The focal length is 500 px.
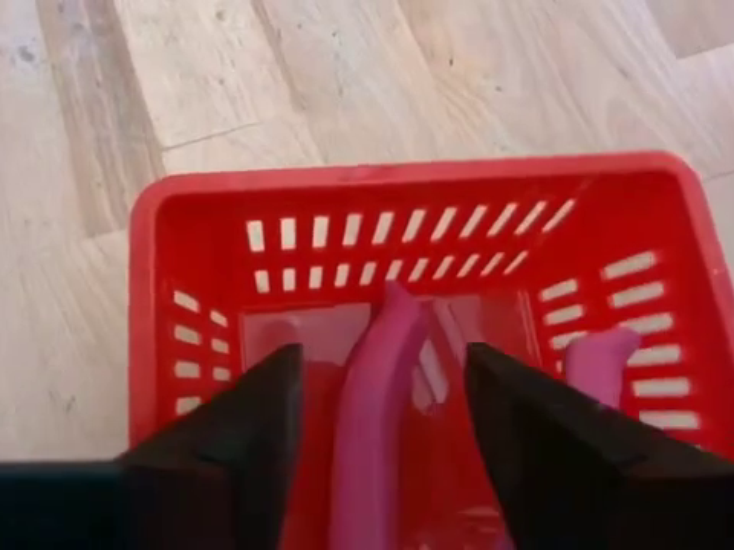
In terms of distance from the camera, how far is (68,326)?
0.430ft

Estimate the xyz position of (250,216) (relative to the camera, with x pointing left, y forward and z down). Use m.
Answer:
(0.023, 0.096, -0.012)

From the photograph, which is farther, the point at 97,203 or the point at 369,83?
the point at 369,83

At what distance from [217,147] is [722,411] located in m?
0.141

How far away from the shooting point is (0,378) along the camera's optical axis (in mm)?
125

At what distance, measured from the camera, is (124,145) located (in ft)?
0.480

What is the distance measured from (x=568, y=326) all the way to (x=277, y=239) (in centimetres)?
8.1

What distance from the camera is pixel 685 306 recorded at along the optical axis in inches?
4.06

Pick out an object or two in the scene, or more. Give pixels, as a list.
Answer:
- red mesh basket [213,246]

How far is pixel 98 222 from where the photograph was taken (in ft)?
0.458

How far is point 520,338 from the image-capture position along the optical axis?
0.149 meters

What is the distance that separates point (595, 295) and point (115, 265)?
128 millimetres

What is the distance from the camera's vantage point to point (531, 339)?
5.87 inches

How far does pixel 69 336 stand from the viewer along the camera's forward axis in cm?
13.0

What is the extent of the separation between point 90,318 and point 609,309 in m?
0.133

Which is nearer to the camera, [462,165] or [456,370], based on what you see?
[462,165]

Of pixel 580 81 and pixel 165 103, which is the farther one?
pixel 580 81

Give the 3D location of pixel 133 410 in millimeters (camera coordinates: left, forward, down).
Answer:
(39, 80, 22)
